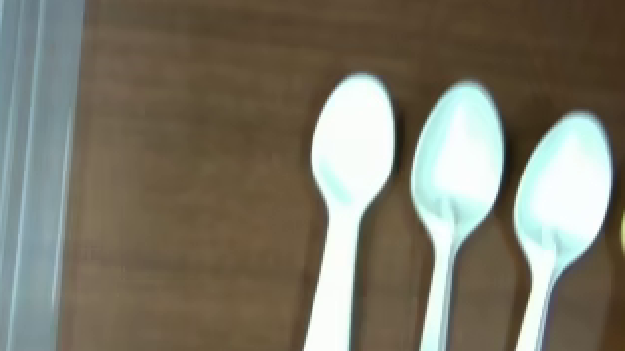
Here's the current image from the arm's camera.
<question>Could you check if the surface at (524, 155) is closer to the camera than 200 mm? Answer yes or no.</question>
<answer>No.</answer>
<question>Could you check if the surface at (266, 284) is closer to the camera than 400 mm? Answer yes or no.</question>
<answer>Yes.</answer>
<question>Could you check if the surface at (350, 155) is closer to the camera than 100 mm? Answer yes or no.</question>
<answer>No.</answer>
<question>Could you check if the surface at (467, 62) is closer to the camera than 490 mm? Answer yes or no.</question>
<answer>Yes.</answer>
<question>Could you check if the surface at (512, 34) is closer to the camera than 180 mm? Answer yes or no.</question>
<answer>No.</answer>
